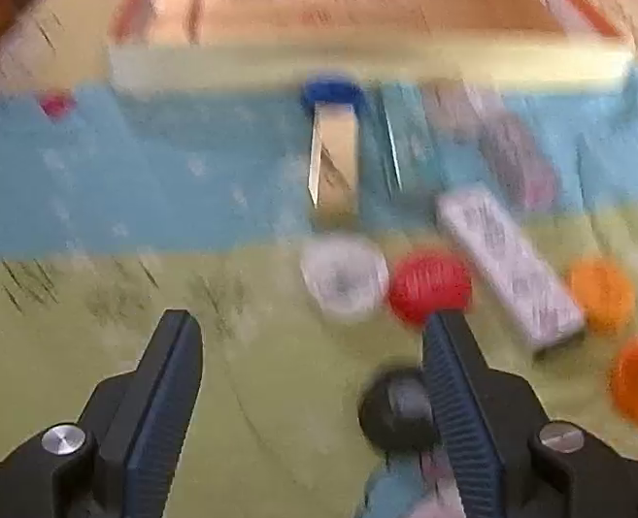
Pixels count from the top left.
(1) For my depth test, please say which of the spot at (x=97, y=145) and the spot at (x=495, y=507) is the farther object.
Solution: It's the spot at (x=97, y=145).
(2) How far into the scene is the spot at (x=392, y=39), counting from the camera, in cm?
Solution: It's 28.6 centimeters away.
(3) How far apart, point to point, are the spot at (x=556, y=61) and the spot at (x=324, y=40), in cm?
Solution: Just about 13.4 centimeters.
(4) How far away from the viewer does the spot at (x=117, y=55) sit, in cm?
Solution: I'd say 27.8 centimeters.
(5) what is distance of the spot at (x=556, y=61) to the camera
Report lengths in cm.
Solution: About 30.4 centimeters from the camera.
(6) How far does the camera sit from the spot at (x=324, y=40), in cm?
Solution: That's 28.4 centimeters.
